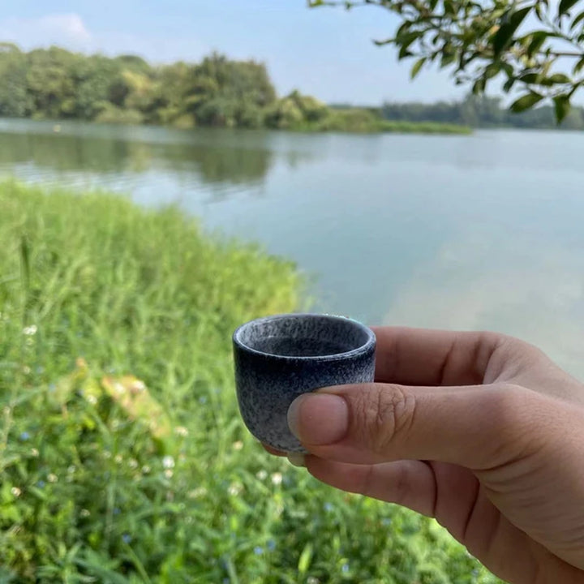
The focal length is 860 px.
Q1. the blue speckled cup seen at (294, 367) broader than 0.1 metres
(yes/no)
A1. No

